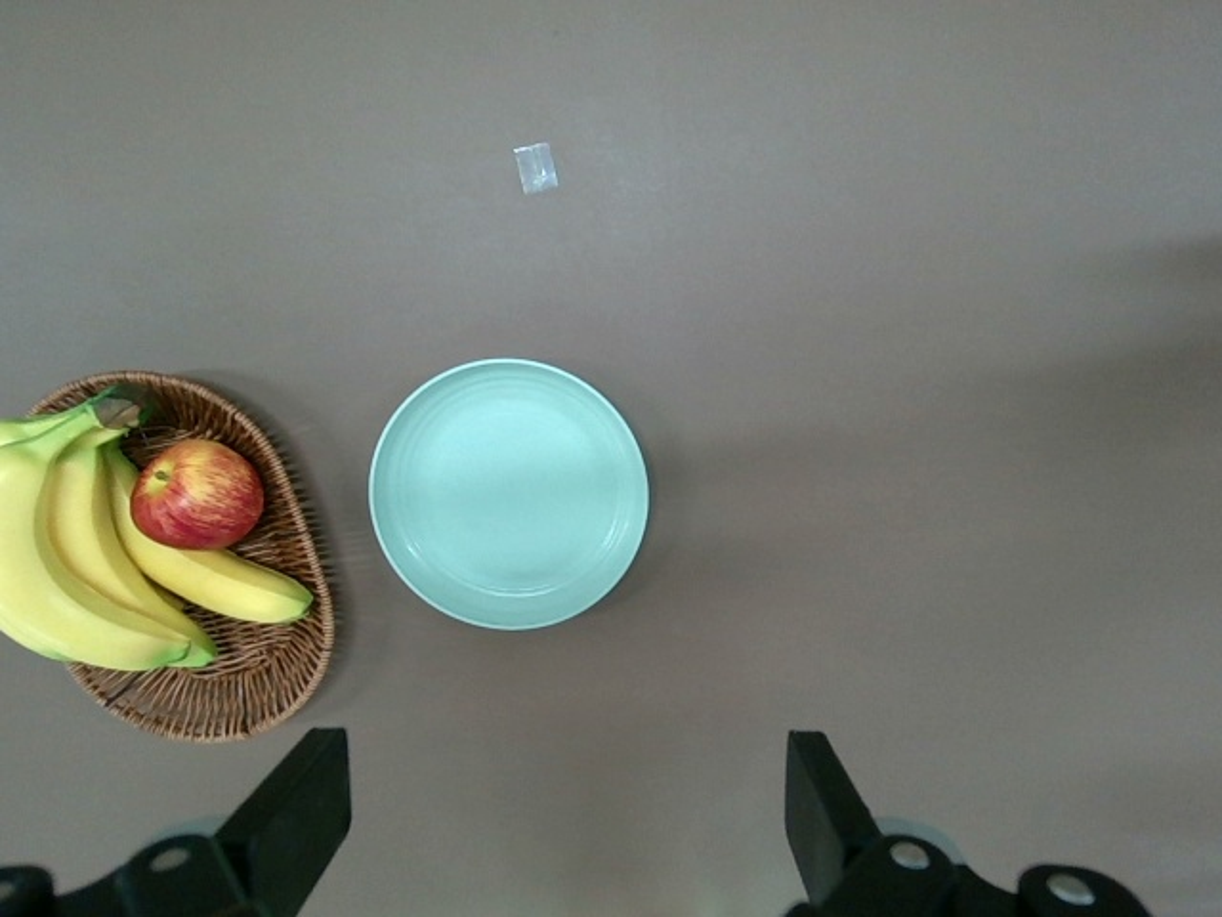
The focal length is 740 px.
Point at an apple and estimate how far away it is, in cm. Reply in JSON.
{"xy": [197, 497], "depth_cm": 46.6}
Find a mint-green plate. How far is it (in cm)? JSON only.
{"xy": [506, 478], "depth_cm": 54.1}
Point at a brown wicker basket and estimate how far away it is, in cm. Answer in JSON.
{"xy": [270, 667], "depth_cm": 56.1}
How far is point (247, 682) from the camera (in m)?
0.563
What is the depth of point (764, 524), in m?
0.555
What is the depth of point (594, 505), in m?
0.544
